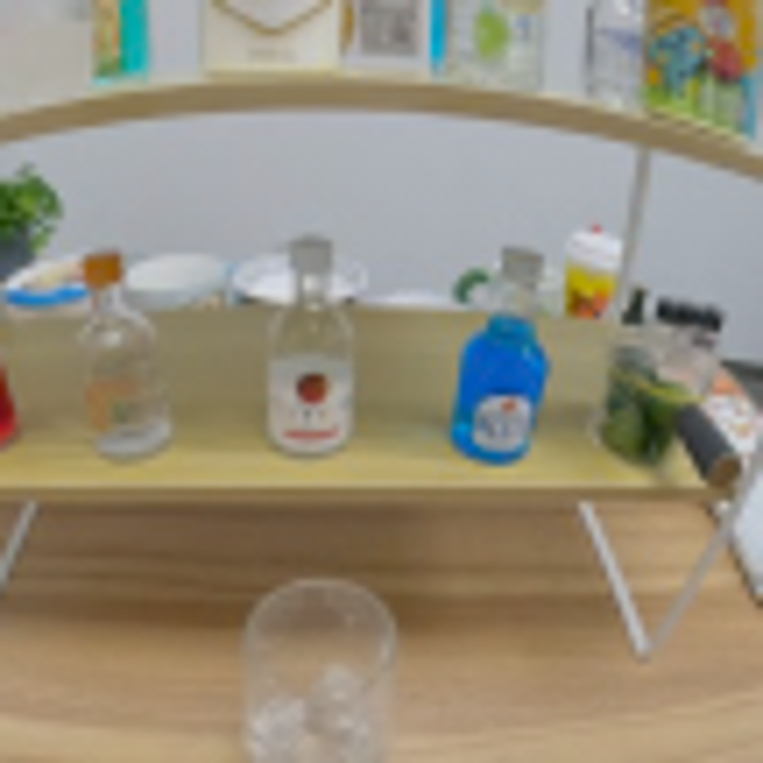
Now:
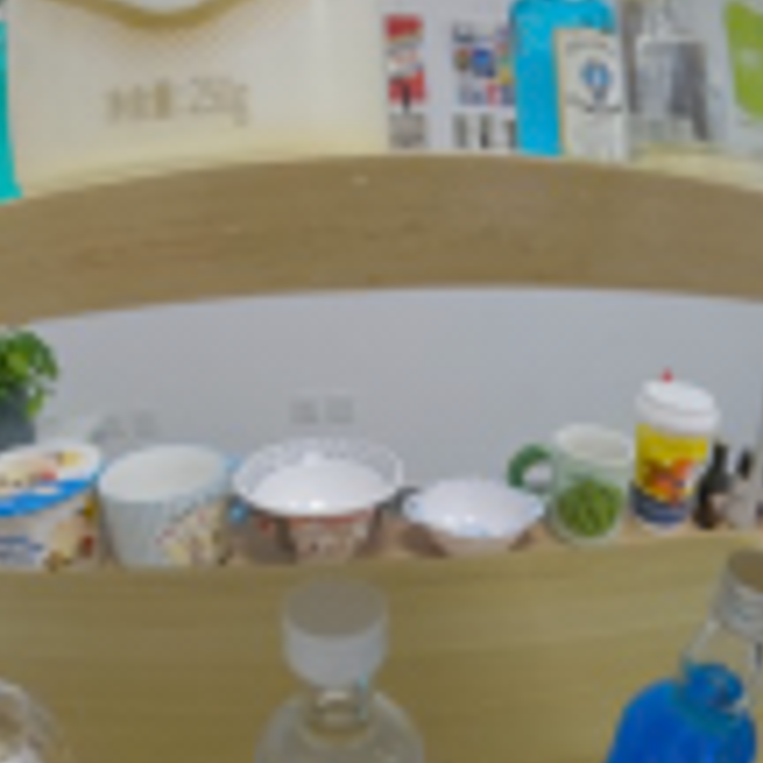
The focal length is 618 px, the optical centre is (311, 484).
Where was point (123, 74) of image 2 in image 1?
[256, 45]
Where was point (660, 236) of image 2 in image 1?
[405, 98]
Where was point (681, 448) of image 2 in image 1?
[599, 283]
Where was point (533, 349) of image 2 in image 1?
[508, 213]
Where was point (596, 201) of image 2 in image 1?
[385, 90]
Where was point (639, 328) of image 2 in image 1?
[612, 205]
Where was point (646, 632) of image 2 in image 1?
hidden
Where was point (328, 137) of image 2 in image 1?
[318, 68]
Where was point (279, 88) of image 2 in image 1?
[304, 53]
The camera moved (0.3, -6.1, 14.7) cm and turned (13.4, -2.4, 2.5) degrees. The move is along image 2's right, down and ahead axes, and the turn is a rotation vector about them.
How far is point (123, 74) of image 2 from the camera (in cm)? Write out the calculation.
In image 1: (256, 45)
Lens distortion: too large to triangulate
Depth ≈ 5.1 cm
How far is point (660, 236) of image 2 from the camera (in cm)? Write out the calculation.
In image 1: (405, 98)
Lens distortion: too large to triangulate
Depth ≈ 4.3 cm
